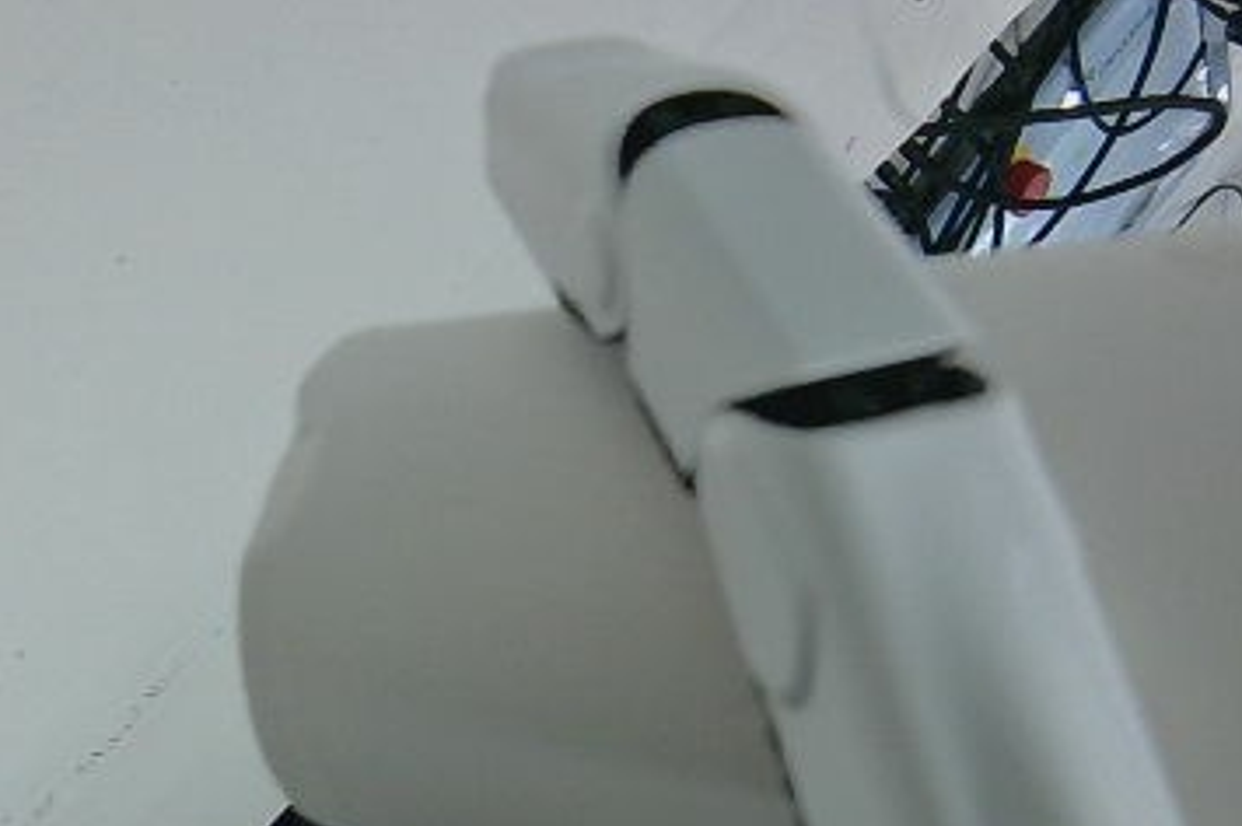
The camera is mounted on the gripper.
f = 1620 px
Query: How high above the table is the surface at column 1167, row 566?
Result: 320 millimetres
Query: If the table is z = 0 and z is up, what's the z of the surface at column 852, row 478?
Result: 310 millimetres
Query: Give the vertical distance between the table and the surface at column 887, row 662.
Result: 318 millimetres
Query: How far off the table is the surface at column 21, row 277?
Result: 0 millimetres
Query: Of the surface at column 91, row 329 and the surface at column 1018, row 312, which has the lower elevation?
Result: the surface at column 91, row 329
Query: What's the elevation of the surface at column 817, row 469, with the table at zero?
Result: 308 millimetres
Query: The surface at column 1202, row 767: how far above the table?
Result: 329 millimetres
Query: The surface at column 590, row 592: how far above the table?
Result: 291 millimetres
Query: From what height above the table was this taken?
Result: 344 millimetres
